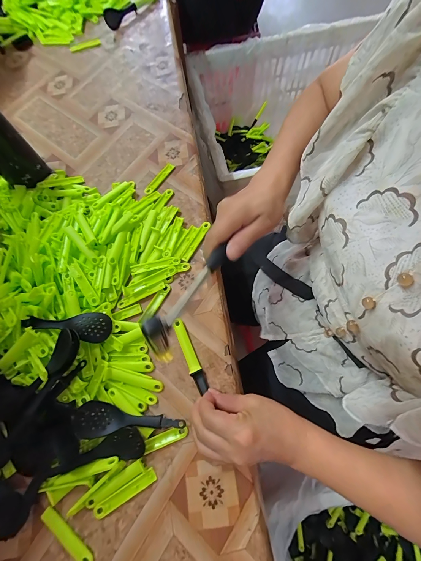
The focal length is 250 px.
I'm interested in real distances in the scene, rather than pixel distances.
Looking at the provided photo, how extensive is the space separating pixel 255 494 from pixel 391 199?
0.337 m

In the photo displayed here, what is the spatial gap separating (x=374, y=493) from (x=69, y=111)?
790mm

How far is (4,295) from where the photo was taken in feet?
1.117

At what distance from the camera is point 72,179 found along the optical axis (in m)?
0.461

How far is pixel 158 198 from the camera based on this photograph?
436 millimetres

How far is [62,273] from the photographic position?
367 mm

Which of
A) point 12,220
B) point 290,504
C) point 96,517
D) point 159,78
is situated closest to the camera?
point 96,517

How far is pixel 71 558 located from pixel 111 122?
68.0 cm

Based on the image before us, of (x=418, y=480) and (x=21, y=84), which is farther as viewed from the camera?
(x=21, y=84)

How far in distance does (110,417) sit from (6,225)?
32.9cm

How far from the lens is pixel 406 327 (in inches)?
7.24

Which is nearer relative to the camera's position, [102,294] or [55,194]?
[102,294]

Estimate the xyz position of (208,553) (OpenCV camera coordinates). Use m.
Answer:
(-0.002, 0.293, 0.268)

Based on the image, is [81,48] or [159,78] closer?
[159,78]

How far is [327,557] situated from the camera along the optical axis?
27.43 inches

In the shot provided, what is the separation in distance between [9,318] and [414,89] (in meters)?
0.478

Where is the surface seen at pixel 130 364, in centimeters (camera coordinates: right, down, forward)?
(-10.8, 11.4, 33.8)

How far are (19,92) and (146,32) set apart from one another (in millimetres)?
356

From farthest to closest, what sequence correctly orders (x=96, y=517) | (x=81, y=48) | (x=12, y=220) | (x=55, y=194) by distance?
(x=81, y=48) → (x=55, y=194) → (x=12, y=220) → (x=96, y=517)

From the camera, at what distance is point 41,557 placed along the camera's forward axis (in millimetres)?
279

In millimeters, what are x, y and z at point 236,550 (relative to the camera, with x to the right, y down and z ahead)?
(27, 289, 267)

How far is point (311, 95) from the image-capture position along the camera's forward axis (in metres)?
0.356

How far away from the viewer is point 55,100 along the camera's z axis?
21.78 inches
